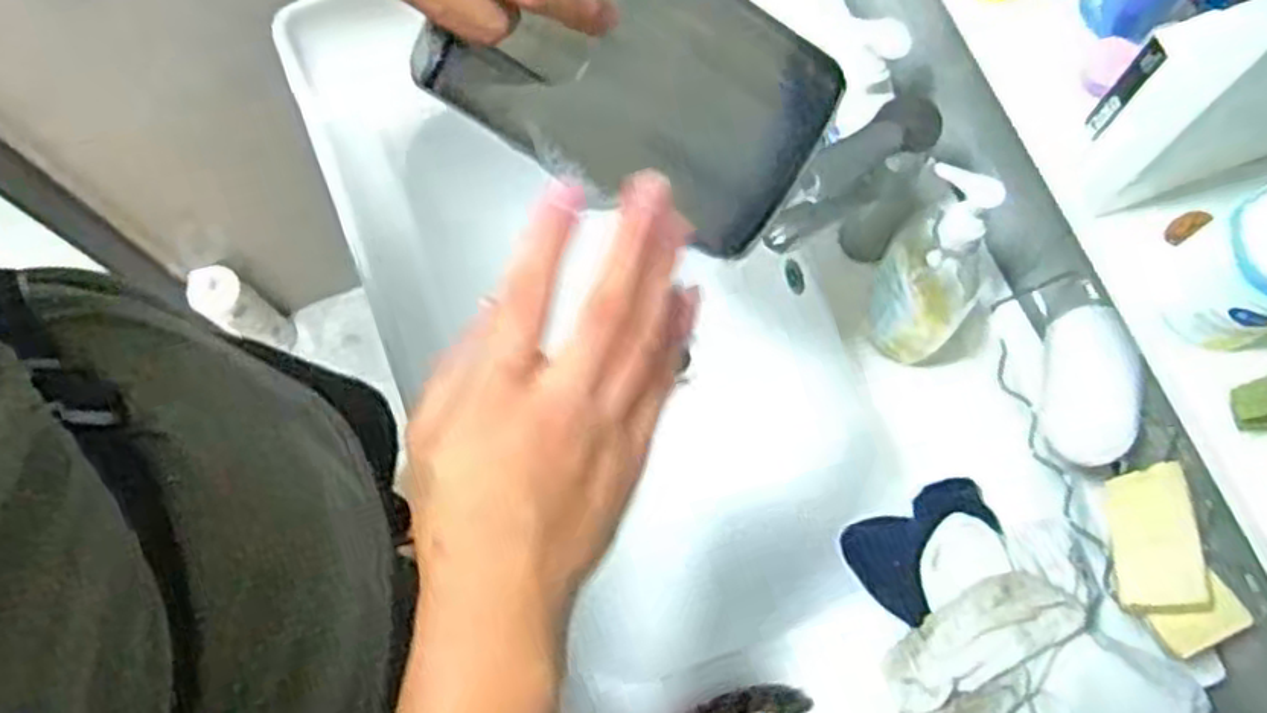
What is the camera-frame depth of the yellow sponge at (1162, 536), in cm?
57.8
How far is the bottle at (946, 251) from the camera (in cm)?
65.8
